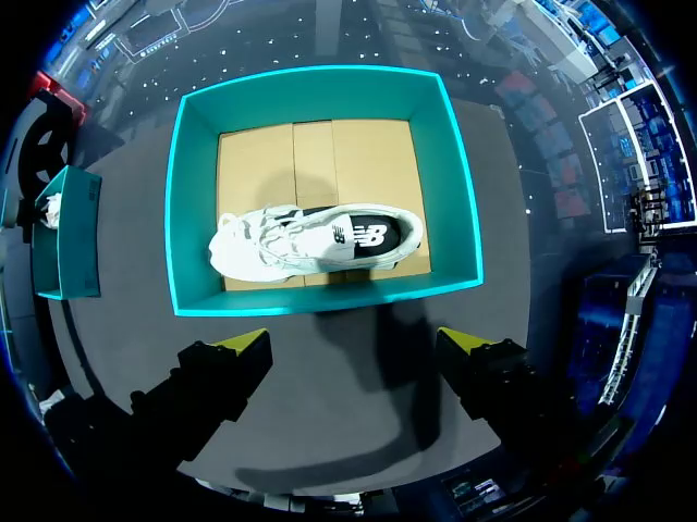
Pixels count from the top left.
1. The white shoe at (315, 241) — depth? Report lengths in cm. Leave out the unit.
26.7
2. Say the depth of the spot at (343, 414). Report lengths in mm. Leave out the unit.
362
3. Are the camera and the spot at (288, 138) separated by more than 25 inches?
nope
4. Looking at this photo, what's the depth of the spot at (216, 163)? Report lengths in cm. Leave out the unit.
33.7
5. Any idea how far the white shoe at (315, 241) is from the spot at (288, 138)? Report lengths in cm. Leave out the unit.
21.3
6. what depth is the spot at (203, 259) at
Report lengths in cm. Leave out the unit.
28.7
